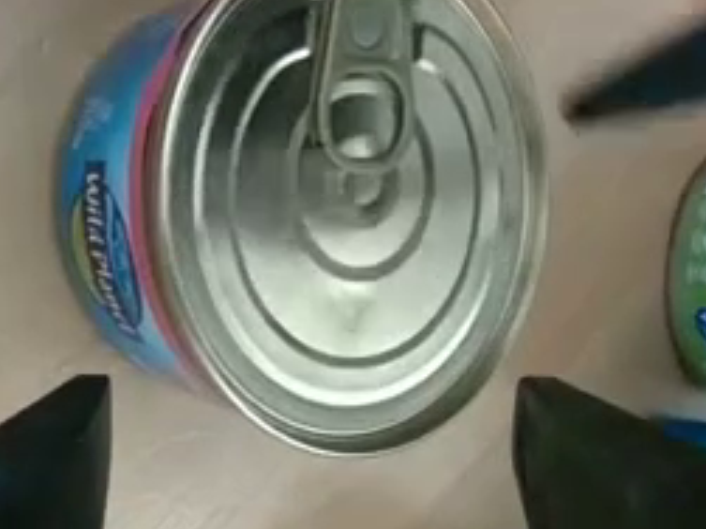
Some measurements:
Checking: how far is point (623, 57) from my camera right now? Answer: 10.6 inches
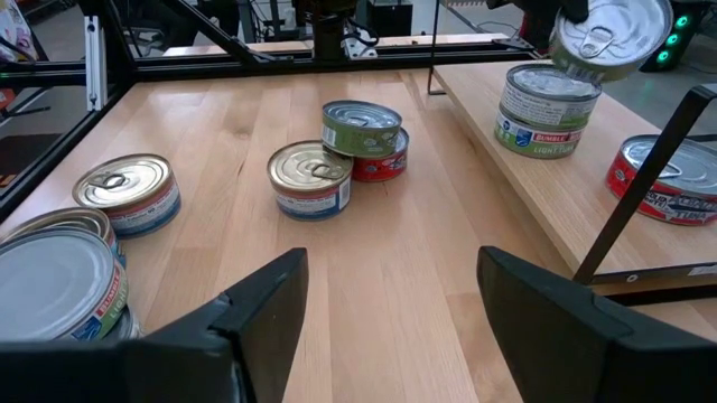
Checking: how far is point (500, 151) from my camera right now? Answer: 14.8 inches
